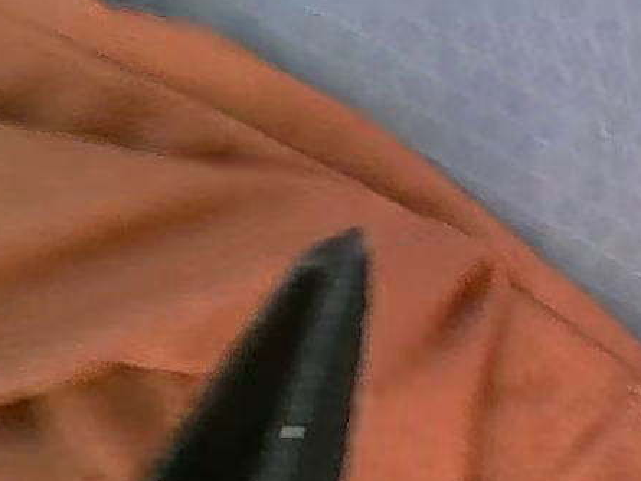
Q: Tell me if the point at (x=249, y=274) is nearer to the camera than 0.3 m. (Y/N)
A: Y
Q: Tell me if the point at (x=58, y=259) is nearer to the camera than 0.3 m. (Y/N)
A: Y
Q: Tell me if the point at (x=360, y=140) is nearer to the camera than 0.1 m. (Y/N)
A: N
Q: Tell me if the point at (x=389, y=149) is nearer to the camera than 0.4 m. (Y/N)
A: Y
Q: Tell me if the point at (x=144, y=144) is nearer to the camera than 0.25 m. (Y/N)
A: Y
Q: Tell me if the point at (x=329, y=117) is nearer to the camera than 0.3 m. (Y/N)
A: Y
